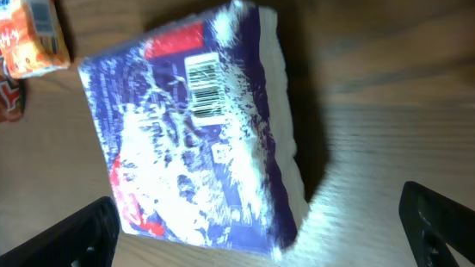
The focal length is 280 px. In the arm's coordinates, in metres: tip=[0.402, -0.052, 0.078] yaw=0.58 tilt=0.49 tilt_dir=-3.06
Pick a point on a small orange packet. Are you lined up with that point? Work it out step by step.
Small orange packet: at (21, 4)
Spot straight below the gripper: (310, 142)
Offset right in the picture ≈ -0.238 m
Offset up in the picture ≈ 0.094 m
Picture right, in the arm's axes = (cos(yaw), sin(yaw)) = (cos(0.58), sin(0.58)) = (0.836, 0.548)
Picture up, in the arm's axes = (-sin(yaw), cos(yaw)) = (-0.548, 0.836)
Move = offset right × picture right + offset up × picture up = -0.238 × (0.836, 0.548) + 0.094 × (-0.548, 0.836) = (-0.250, -0.052) m
Goal = tip + move = (0.402, -0.052) + (-0.250, -0.052) = (0.152, -0.104) m
Length of the move = √((-0.250)² + (-0.052)²) = 0.255 m
Lined up (within 0.02 m)? 0.255 ≥ 0.02, so no
